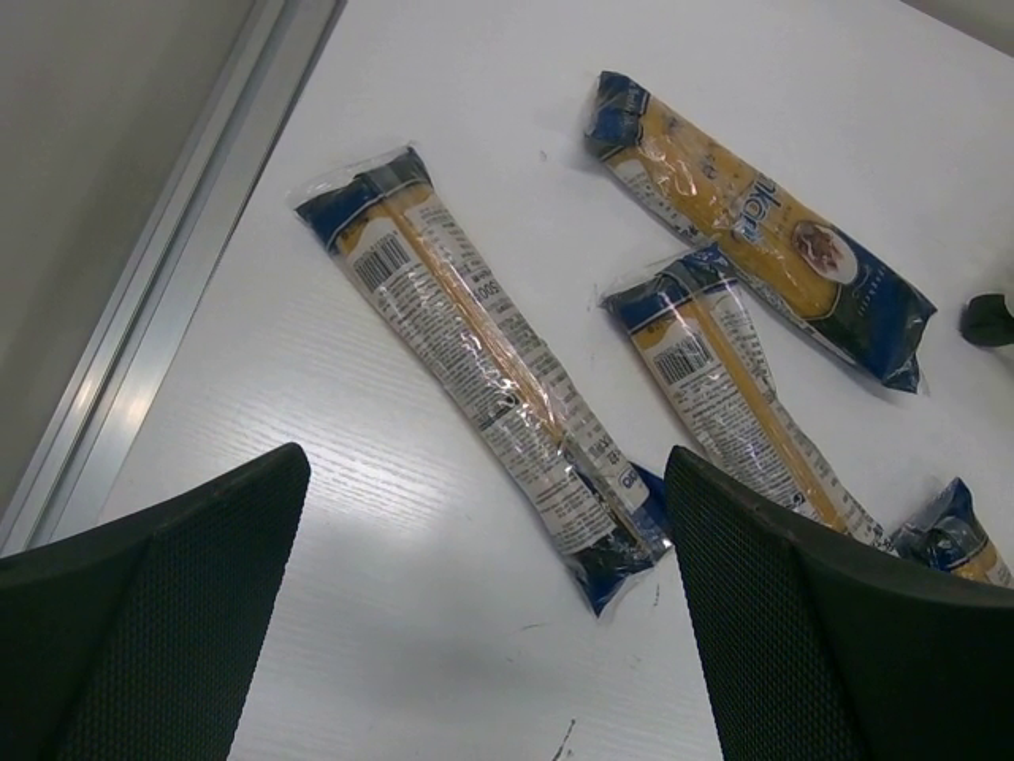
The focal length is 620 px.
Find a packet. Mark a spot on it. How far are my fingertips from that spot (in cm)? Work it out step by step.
Where the fingertips would meet: at (481, 456), depth: about 14.9 cm
Packet: at (829, 286), depth: about 40.2 cm
Forward = object depth - fingertip depth = 40.2 - 14.9 = 25.3 cm
Right of the fingertips: about 21.6 cm
Down from the fingertips: about -8.2 cm
Straight-line distance = sqrt(forward^2 + right^2 + down^2) = sqrt(25.3^2 + 21.6^2 + (-8.2)^2) = 34.3 cm
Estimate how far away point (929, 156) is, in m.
0.489
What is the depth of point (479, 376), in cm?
33.4
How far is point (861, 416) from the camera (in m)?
0.422
